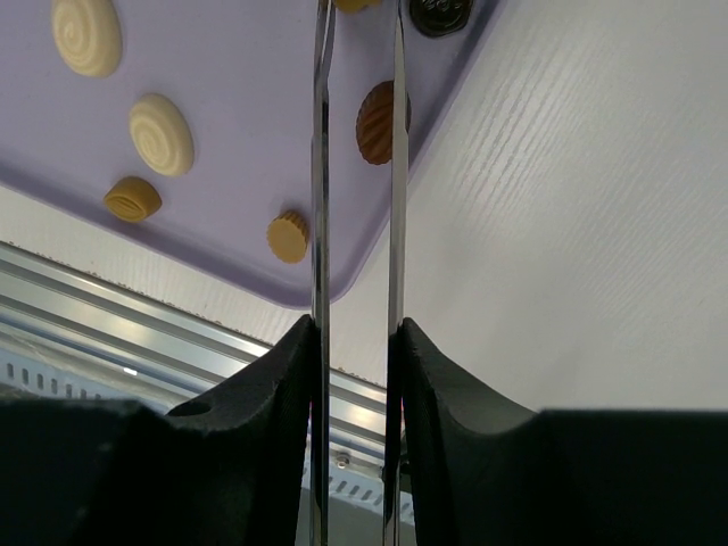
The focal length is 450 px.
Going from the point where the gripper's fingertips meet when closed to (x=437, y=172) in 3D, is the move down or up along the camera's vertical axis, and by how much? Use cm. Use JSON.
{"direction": "up", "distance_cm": 6.7}

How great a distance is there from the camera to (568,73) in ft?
0.620

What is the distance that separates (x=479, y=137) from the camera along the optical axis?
206 mm

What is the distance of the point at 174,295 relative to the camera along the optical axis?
0.275m

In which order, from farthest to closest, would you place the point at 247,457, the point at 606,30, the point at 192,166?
1. the point at 192,166
2. the point at 606,30
3. the point at 247,457

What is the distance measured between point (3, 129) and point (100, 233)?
0.067m

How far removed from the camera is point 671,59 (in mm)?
183

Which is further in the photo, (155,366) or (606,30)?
(155,366)

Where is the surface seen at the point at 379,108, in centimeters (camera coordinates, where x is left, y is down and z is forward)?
(-0.6, -7.0, 19.0)

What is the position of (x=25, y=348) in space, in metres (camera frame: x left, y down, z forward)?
(0.240, 0.054, 0.311)

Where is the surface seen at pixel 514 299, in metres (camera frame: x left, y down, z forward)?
(-0.084, 0.015, 0.250)

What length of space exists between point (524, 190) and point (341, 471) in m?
0.250

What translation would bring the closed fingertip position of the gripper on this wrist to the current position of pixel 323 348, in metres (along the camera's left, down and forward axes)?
(0.010, 0.005, -0.012)

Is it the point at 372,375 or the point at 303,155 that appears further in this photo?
the point at 372,375

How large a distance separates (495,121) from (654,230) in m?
0.100

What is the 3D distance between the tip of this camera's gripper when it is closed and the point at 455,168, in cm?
10.5

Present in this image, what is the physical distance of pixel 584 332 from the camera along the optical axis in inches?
10.10

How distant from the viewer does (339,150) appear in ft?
0.703

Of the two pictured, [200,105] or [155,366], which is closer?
[200,105]

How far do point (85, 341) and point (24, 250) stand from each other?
0.071 metres

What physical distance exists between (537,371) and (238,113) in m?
0.225

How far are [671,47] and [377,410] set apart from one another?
25.6 cm

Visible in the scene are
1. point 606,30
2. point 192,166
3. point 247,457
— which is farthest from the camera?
point 192,166

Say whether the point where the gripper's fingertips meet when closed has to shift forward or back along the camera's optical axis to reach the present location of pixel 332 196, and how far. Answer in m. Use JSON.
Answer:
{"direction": "forward", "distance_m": 0.078}

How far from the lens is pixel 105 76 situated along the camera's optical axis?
204 mm

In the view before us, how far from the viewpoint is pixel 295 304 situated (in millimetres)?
253

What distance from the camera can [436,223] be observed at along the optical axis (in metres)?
0.231
